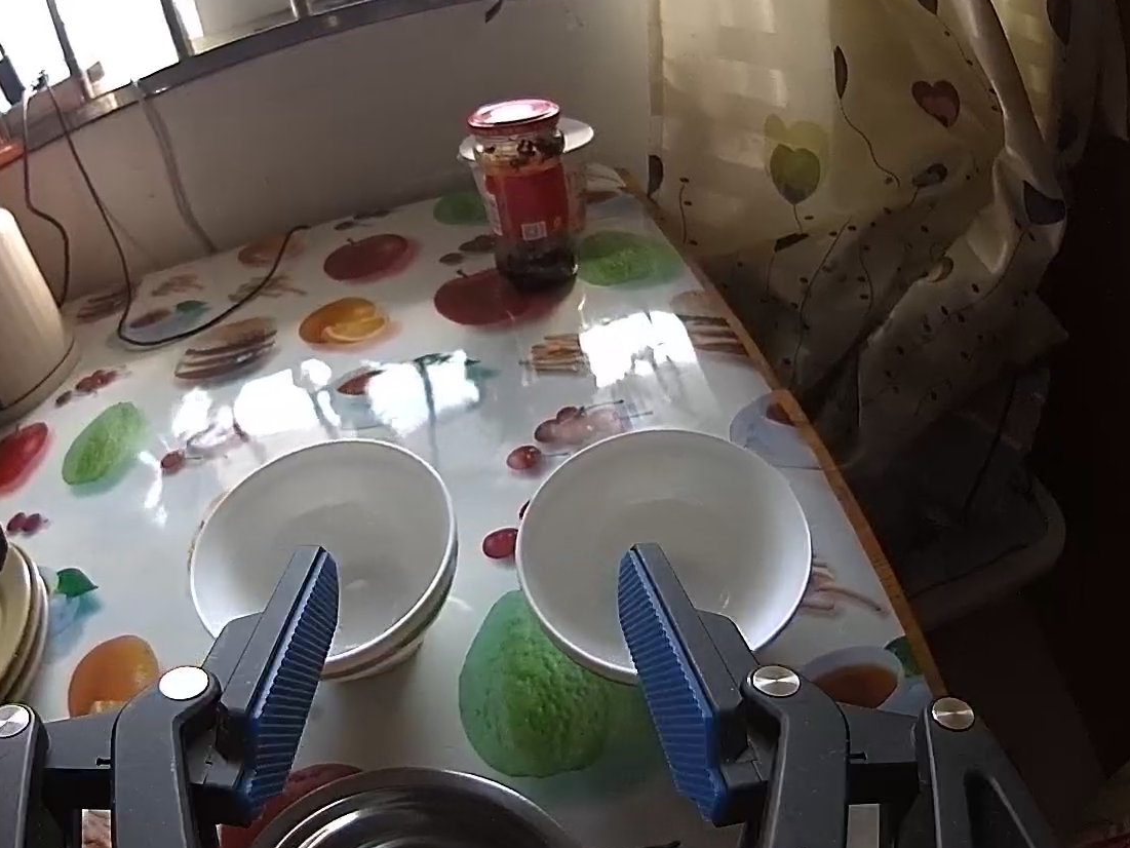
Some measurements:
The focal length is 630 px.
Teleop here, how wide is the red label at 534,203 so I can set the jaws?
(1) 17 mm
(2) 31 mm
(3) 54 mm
(3) 54 mm
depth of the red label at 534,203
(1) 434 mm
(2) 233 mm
(1) 434 mm
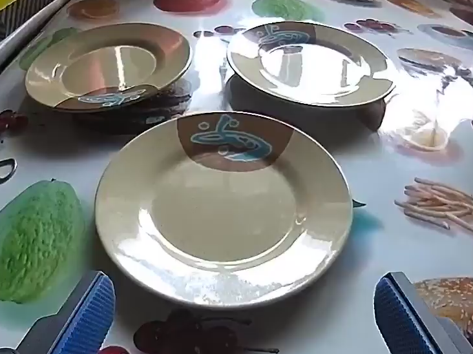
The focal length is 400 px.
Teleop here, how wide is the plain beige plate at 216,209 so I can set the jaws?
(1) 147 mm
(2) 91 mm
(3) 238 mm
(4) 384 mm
(1) 147 mm
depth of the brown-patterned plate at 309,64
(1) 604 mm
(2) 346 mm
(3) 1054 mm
(2) 346 mm
